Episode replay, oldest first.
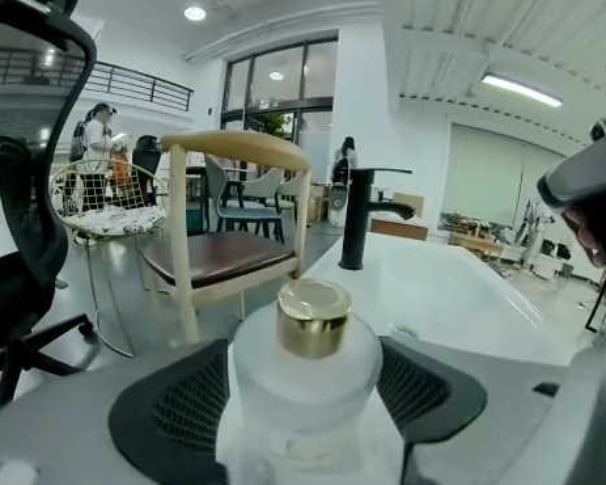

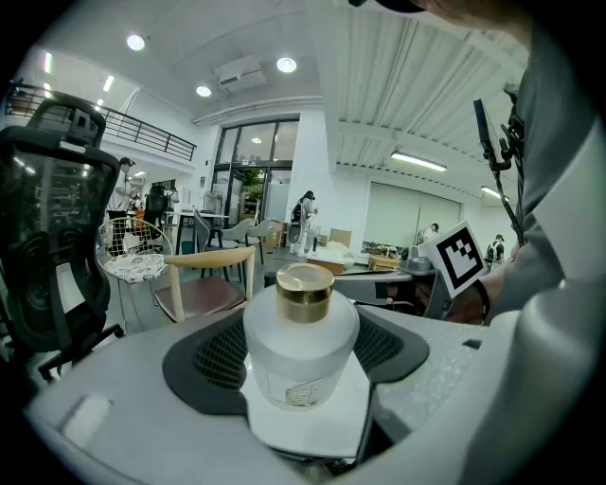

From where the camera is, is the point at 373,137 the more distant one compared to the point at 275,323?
yes
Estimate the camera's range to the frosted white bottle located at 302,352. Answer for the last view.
2.2 in
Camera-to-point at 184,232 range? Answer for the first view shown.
12.3 in
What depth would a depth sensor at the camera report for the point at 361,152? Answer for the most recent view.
114.3 in
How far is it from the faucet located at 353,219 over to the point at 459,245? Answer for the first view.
147.5 in
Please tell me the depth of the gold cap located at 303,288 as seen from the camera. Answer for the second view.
2.3 in
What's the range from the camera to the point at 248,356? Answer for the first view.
2.5 in
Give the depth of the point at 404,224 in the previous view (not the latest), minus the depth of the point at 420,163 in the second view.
-33.8 in
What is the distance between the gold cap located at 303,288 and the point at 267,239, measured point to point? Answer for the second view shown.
149.3 in
